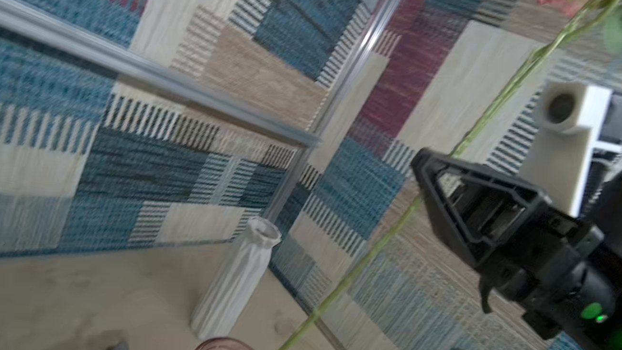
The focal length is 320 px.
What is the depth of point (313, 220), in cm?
96.0
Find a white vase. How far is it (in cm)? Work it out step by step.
Pixel: (217, 310)
Edge pixels: (218, 270), (254, 291)
Size in the image = √((254 - 218)² + (291 - 270)²) = 42 px
True size ≈ 7.4 cm
Depth = focal length × true size / size in the image = 320 × 7.4 / 42 = 56.4 cm
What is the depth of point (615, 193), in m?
0.267
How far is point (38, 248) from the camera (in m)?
0.591
